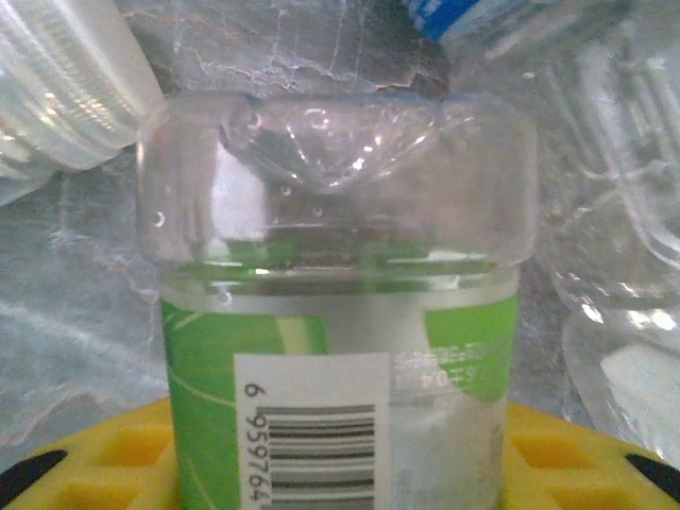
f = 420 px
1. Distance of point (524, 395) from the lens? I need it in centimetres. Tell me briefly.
About 13.1 cm.
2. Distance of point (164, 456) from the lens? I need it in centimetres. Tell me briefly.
About 6.3 cm.
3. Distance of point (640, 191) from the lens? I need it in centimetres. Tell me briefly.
About 12.5 cm.
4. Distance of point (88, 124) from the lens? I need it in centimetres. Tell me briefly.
About 6.4 cm.
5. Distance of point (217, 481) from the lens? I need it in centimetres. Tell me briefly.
About 5.2 cm.
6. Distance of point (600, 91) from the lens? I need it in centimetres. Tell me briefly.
About 11.9 cm.
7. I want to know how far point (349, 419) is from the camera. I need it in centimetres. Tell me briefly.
Estimated at 5.1 cm.
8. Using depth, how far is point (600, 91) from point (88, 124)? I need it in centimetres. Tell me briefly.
Best guess: 12.9 cm.
